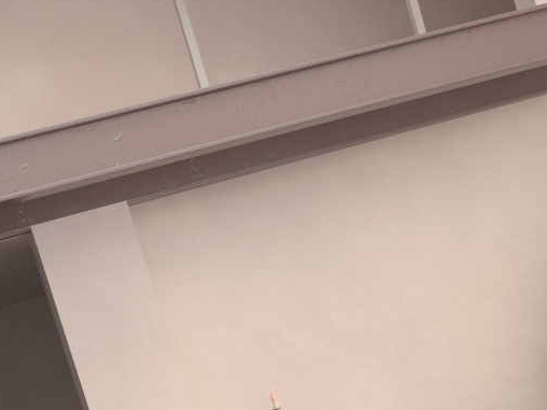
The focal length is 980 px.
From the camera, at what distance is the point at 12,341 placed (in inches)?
249

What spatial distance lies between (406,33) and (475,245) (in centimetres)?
250

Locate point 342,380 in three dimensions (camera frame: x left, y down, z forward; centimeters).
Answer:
(-31, 77, 432)

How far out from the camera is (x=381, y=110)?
4599 millimetres

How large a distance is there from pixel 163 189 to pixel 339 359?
1.07 meters

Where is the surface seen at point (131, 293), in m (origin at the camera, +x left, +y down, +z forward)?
(0.57, 0.35, 3.99)

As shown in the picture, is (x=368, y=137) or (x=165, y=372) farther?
(x=368, y=137)

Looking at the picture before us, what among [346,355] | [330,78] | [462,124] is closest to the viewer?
[330,78]

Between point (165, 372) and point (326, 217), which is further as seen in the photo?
point (326, 217)

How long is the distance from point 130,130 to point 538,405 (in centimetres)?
231

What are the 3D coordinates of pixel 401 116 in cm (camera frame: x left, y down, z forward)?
(-57, -37, 461)

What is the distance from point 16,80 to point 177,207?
223cm

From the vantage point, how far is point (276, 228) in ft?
14.4

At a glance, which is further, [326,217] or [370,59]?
[326,217]

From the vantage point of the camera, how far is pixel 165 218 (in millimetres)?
4272

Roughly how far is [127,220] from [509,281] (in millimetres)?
1805

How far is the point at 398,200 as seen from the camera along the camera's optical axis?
14.9 ft

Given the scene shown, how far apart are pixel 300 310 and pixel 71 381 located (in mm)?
2583

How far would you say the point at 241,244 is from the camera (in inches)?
170

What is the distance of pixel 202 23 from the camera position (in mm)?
6438

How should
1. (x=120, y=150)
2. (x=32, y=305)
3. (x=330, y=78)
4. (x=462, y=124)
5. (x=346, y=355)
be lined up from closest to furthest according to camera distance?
(x=120, y=150) < (x=330, y=78) < (x=346, y=355) < (x=462, y=124) < (x=32, y=305)

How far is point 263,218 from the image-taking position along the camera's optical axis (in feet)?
14.4

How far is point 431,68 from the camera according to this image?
12.8ft
